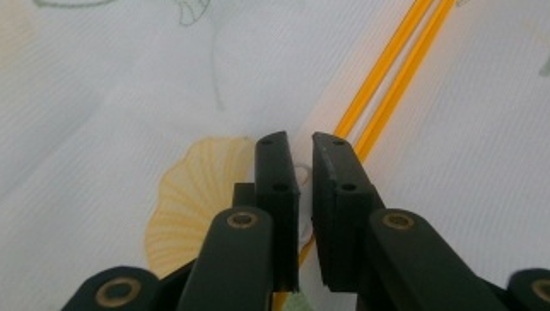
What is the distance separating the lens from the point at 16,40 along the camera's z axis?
123 millimetres

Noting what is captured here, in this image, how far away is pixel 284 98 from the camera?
0.119 meters

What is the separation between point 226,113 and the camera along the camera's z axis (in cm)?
11.6

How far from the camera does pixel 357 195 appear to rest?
7.3 centimetres

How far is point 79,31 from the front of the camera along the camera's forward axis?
122 mm

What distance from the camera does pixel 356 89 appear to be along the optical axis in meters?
0.122

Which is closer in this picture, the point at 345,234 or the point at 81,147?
the point at 345,234

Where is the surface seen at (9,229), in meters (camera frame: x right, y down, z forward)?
(-0.076, 0.021, 0.104)

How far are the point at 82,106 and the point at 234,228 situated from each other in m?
0.076

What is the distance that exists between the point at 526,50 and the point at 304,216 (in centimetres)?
10.1

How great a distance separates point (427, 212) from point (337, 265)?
0.160 ft

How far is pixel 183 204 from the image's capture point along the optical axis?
0.108 m

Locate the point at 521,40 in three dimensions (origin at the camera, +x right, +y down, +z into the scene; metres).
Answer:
(0.087, -0.041, 0.132)

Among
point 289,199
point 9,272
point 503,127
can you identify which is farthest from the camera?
point 503,127

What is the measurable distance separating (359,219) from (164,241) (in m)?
0.059

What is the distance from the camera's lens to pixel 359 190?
2.90 inches

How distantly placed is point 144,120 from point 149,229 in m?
0.033

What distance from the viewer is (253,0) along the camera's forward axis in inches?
5.02

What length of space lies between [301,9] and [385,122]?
0.047 m

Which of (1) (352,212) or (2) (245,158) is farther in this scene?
(2) (245,158)

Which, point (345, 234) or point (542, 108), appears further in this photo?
point (542, 108)

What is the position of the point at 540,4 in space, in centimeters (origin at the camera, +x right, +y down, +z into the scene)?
(9.7, -5.5, 13.7)

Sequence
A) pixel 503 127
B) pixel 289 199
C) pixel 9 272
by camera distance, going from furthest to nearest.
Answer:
1. pixel 503 127
2. pixel 9 272
3. pixel 289 199
